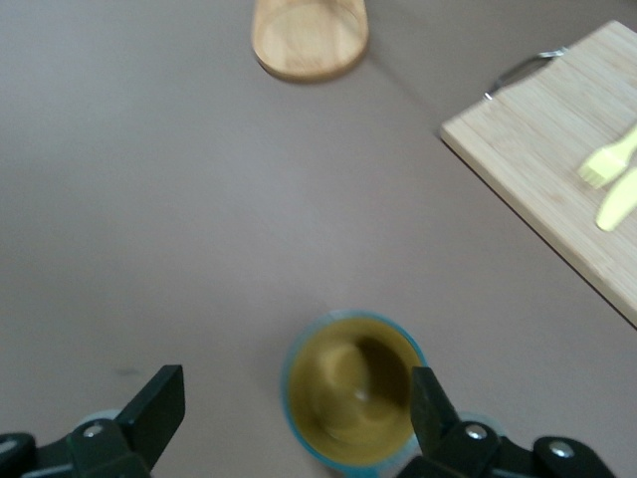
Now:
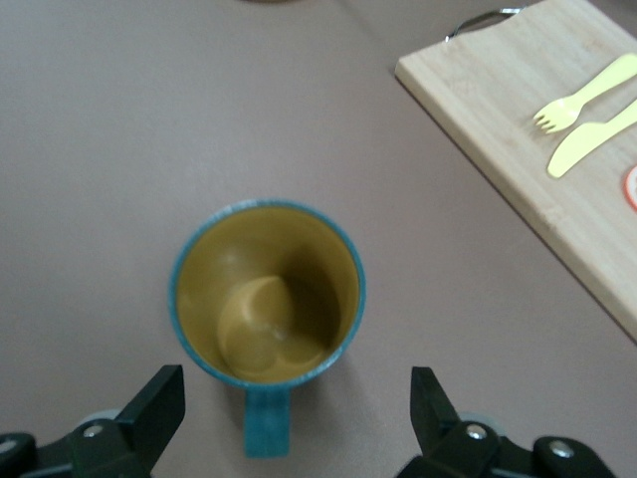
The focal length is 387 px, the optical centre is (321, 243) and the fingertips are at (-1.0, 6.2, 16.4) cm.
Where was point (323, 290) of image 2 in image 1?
[394, 357]
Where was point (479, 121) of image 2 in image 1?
[525, 180]
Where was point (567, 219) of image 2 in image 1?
[620, 271]
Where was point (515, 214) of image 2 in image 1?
[568, 268]
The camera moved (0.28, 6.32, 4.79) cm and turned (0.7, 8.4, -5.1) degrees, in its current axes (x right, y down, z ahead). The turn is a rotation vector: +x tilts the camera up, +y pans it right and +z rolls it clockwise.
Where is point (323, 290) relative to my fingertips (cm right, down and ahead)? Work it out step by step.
Match in image 1: (394, 357)
Lens distortion: small
Corrected for the turn = (394, 357) rotated by (-0.7, -8.4, 5.1) degrees = (326, 364)
Shift in y = 364 − 290 = 74 px
Pixels from centre = 364 − 243 = 121 px
Depth = (focal length × move down − pixels from centre × move ahead) / shift = (387 × 6.32 − 121 × 4.79) / 74 = (2445.84 − 579.59) / 74 = 1866.25 / 74 = 25.2 cm
Right of the camera = (x − centre x) × depth / focal length = (323 − 321) × 25.2 / 387 = 0.1 cm
Down from the camera = (y − centre y) × depth / focal length = (290 − 243) × 25.2 / 387 = 3.1 cm
Offset = (right, down, depth) − fingertips = (0.1, 3.1, 25.2) − (-1.0, 6.2, 16.4) = (1.1, -3.1, 8.8) cm
If I closed now, would that point be between the fingertips? no
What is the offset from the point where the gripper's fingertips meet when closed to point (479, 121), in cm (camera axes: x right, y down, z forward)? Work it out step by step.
Match in image 1: (525, 180)
Lens distortion: small
Corrected for the turn = (525, 180) rotated by (-0.7, -8.4, 5.1) degrees = (461, 203)
Shift in y = 203 − 121 = 82 px
Pixels from centre = 203 − 243 = -40 px
Depth = (focal length × move down − pixels from centre × move ahead) / shift = (387 × 6.32 − (-40) × 4.79) / 82 = (2445.84 − (-191.6)) / 82 = 2637.44 / 82 = 32.2 cm
Right of the camera = (x − centre x) × depth / focal length = (479 − 321) × 32.2 / 387 = 13.1 cm
Down from the camera = (y − centre y) × depth / focal length = (121 − 243) × 32.2 / 387 = -10.2 cm
Offset = (right, down, depth) − fingertips = (13.1, -10.2, 32.2) − (-1.0, 6.2, 16.4) = (14.1, -16.4, 15.8) cm
If I closed now, would that point be between the fingertips? no
